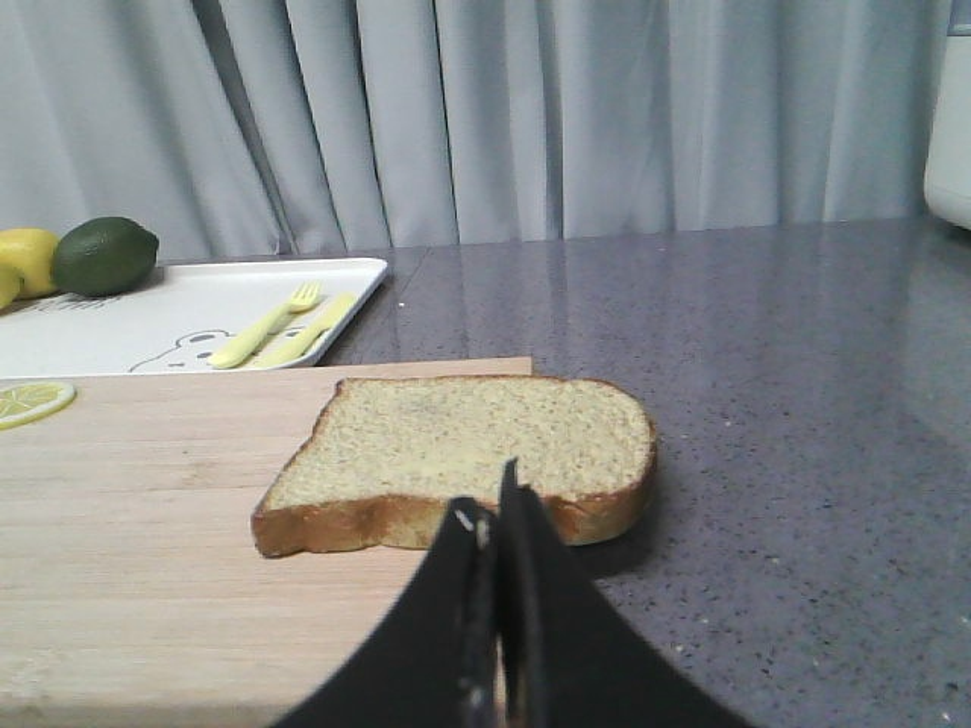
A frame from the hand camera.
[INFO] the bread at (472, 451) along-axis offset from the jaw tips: 157 millimetres
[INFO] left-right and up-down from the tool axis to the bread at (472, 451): 7 millimetres left / 68 millimetres down
